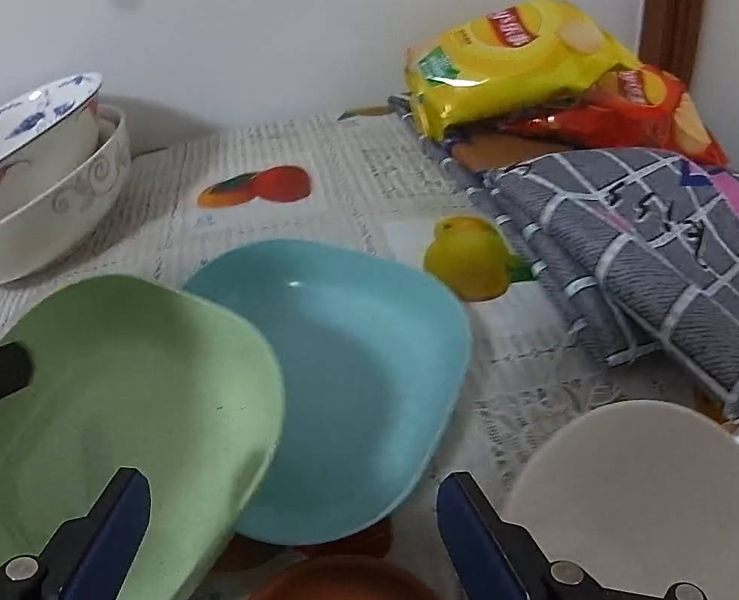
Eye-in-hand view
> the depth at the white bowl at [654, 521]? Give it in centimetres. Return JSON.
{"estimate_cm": 14.1}
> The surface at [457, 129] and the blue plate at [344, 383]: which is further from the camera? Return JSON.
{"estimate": "surface at [457, 129]"}
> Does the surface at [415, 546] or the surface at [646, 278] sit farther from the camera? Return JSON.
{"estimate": "surface at [646, 278]"}
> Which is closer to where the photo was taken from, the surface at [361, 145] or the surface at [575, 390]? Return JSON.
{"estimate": "surface at [575, 390]"}
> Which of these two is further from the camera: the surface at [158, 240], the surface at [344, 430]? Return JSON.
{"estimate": "surface at [158, 240]"}
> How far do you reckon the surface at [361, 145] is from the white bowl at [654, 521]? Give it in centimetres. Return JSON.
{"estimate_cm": 33.2}
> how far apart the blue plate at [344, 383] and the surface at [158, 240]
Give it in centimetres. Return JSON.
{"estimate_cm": 17.4}
